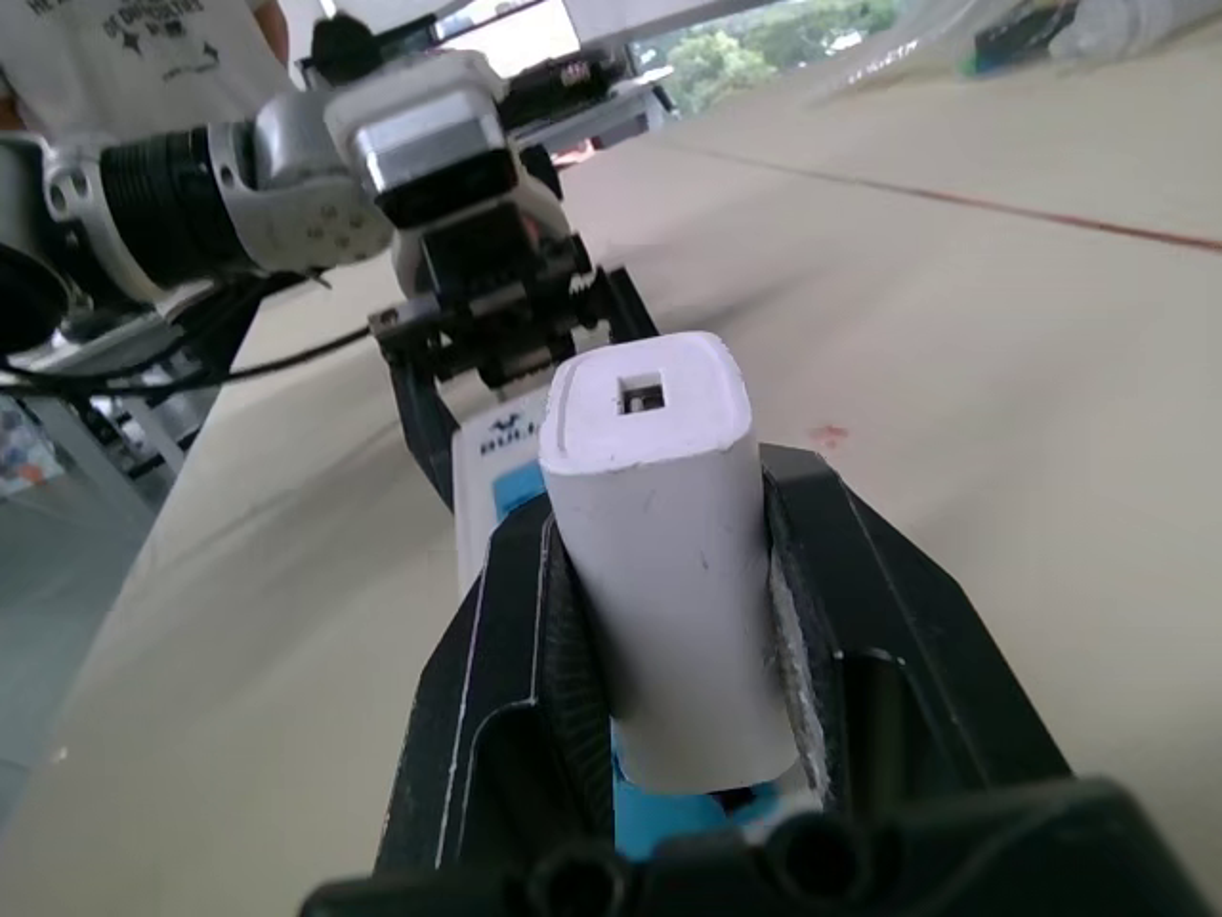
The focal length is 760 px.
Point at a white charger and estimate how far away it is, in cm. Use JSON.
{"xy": [665, 535], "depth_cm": 7.3}
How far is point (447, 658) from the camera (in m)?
0.066
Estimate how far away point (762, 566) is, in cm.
7.8
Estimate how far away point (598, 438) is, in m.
0.076
